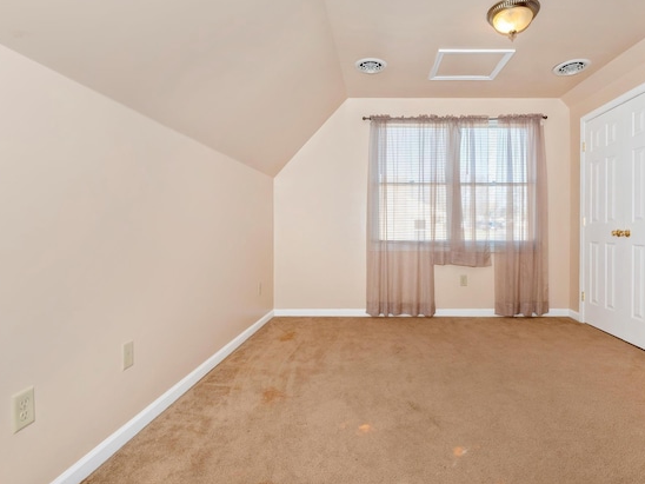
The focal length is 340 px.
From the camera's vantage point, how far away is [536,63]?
2795mm

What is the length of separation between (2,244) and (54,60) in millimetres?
649

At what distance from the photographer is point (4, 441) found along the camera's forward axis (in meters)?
1.07

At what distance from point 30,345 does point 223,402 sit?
1009mm

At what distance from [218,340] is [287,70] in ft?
6.54

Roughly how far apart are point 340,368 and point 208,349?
929 mm

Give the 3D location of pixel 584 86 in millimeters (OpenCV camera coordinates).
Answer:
(2537, -1499, 3145)

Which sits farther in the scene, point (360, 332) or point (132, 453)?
point (360, 332)

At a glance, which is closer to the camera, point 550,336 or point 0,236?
point 0,236

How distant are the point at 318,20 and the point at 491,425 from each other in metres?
2.53

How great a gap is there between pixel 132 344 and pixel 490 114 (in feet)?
12.7

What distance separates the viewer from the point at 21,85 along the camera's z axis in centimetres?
115

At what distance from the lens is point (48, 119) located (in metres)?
1.23

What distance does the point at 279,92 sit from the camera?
8.26 feet

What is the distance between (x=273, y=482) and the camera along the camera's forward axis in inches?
49.3

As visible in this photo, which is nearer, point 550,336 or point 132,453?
point 132,453

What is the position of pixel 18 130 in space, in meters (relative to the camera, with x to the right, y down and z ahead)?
(-0.96, -0.35, 1.13)

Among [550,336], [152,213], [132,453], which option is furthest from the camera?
[550,336]

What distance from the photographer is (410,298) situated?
3.66m

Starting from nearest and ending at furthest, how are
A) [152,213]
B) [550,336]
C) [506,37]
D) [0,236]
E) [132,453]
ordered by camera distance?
[0,236]
[132,453]
[152,213]
[506,37]
[550,336]

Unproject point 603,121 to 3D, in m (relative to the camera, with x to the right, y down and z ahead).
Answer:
(2.64, -1.12, 3.03)

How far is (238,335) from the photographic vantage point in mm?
2873

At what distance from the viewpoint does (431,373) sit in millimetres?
2209
